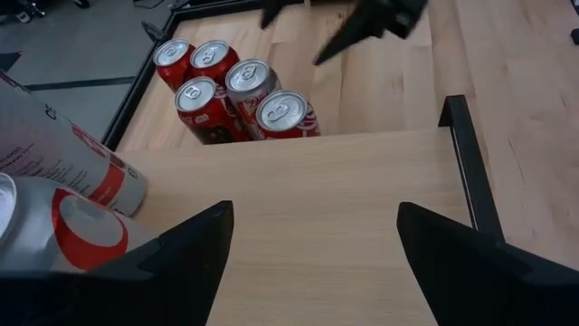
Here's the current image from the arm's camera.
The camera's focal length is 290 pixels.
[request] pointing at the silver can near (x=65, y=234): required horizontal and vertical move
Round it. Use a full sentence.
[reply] To face the silver can near (x=65, y=234) head-on, the hand should translate 11 centimeters left and 1 centimeter down.
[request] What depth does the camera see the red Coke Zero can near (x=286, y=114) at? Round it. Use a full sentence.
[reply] The range from the camera to the red Coke Zero can near (x=286, y=114) is 30 centimeters.
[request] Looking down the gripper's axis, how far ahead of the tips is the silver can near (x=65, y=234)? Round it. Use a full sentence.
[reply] Only counting the approach direction, the silver can near (x=65, y=234) is forward of the fingertip plane by 1 centimeter.
